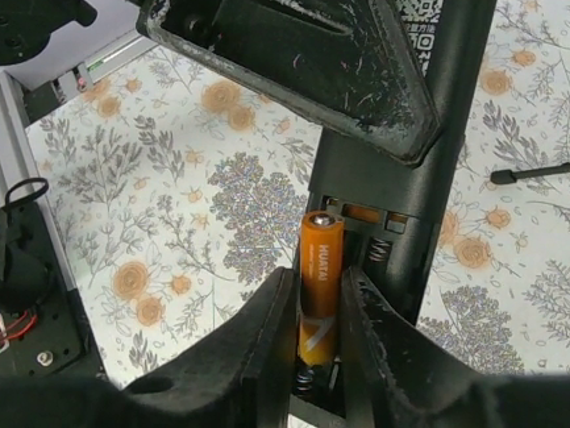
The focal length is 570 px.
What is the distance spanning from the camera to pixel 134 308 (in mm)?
567

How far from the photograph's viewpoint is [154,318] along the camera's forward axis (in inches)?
21.91

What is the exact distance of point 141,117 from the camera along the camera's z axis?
657mm

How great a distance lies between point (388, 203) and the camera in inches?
5.57

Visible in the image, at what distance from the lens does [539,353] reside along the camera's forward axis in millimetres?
445

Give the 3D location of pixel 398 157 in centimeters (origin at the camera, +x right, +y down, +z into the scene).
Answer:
(2.7, -1.3, 13.4)

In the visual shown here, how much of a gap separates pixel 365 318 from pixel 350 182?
0.052 m

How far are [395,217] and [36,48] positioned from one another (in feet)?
0.635

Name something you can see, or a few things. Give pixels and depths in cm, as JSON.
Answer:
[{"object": "orange battery", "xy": [319, 248], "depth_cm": 13.5}]

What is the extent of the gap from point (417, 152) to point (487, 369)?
374 millimetres

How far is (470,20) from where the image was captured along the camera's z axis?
0.444 ft

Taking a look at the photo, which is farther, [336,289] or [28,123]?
[28,123]

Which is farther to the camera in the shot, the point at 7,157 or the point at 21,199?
the point at 7,157

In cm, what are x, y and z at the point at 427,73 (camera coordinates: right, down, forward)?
(3.5, -3.5, 13.9)

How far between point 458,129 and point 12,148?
2.194ft

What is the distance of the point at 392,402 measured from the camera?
2.53 inches

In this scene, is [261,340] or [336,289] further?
[336,289]

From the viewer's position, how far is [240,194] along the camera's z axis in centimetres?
58.1
